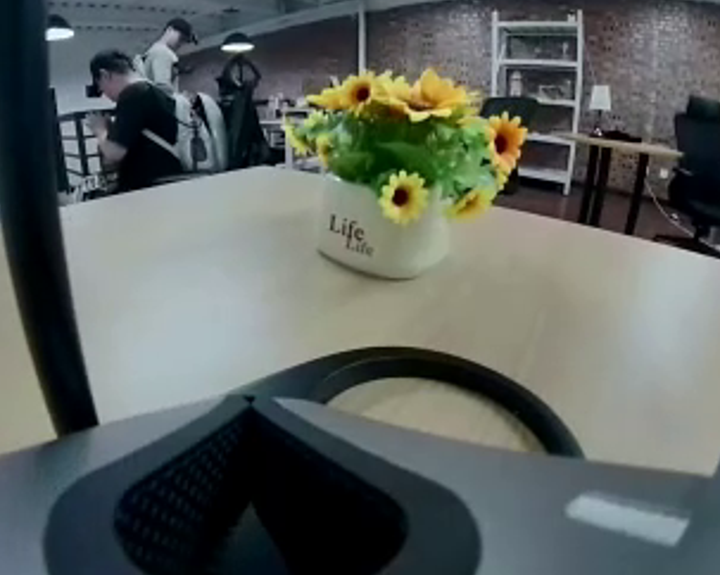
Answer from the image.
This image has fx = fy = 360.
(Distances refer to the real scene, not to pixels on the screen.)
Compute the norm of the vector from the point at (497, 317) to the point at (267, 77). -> approximately 202.6 in
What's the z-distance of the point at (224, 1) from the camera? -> approximately 143.4 in
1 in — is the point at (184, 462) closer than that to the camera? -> no
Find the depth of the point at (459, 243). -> approximately 15.7 in
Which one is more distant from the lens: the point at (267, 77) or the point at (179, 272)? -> the point at (267, 77)
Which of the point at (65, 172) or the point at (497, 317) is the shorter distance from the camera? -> the point at (497, 317)
